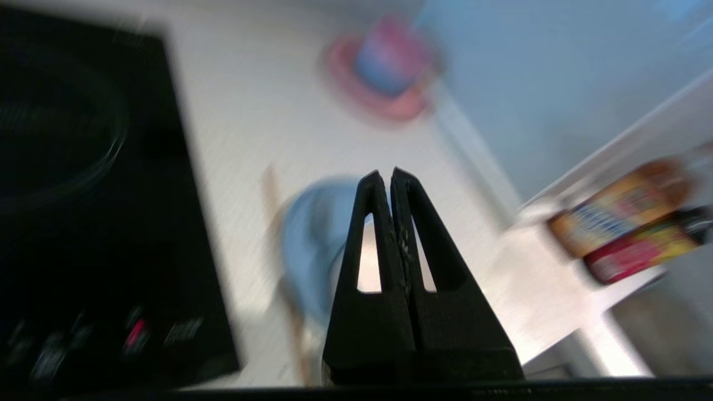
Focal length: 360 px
How far is the spot at (x=418, y=27) from me, looking through this camera? -> approximately 0.678 m
How far is the spot at (x=636, y=265) from me, looking through this camera? -> approximately 0.515 m
How far is the spot at (x=652, y=230) from me, looking through this camera? -> approximately 0.492 m
How far is the spot at (x=609, y=273) from me, looking through this camera? -> approximately 0.532 m
How far is the spot at (x=337, y=198) from me, looking through this camera? -> approximately 0.379 m
